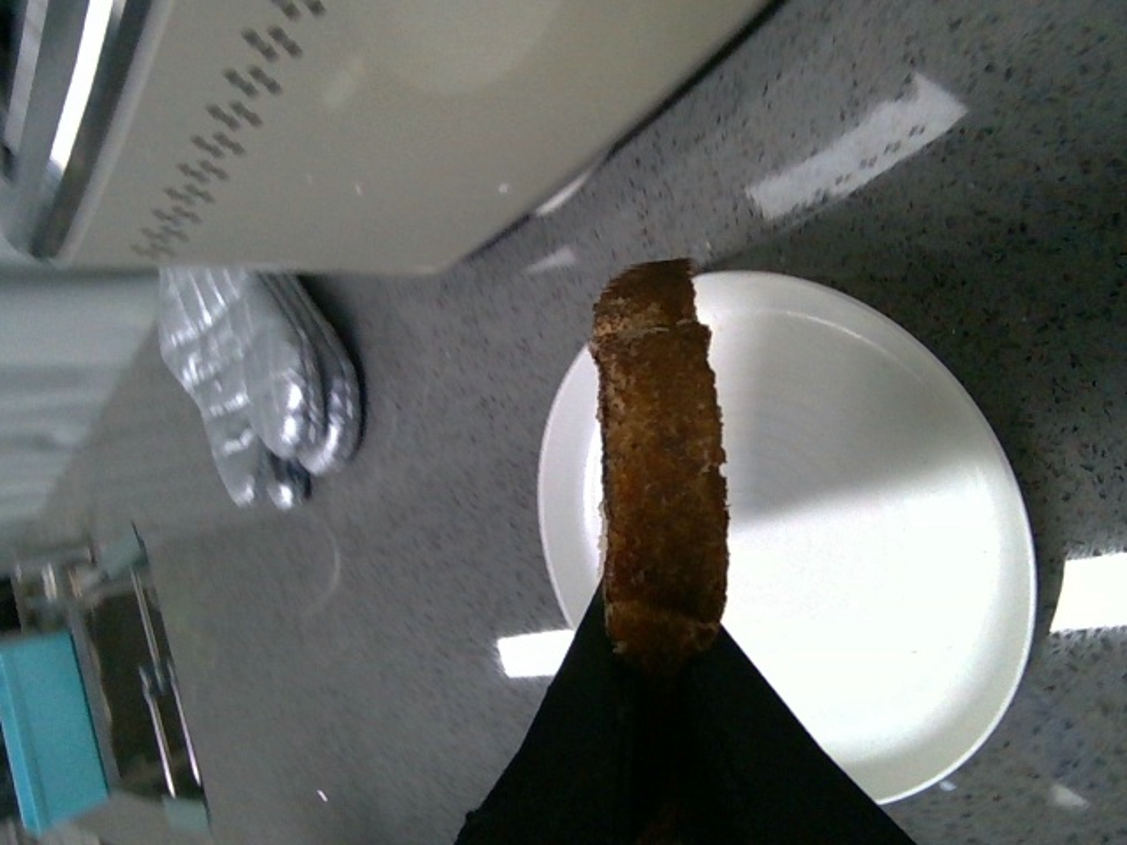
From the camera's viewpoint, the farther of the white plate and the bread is the white plate.
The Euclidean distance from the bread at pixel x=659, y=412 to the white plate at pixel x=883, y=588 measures 17.6 cm.
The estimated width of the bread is 1.4 cm.
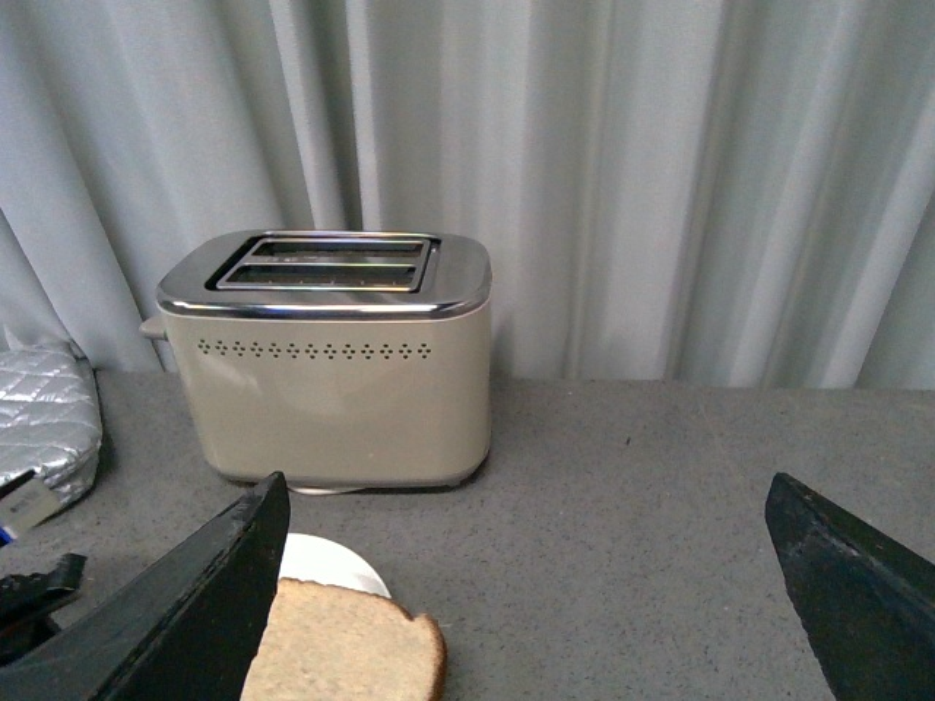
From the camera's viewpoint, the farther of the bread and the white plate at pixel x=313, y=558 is the white plate.
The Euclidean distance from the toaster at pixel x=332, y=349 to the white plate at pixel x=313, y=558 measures 15.4 cm.
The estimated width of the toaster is 23.4 cm.
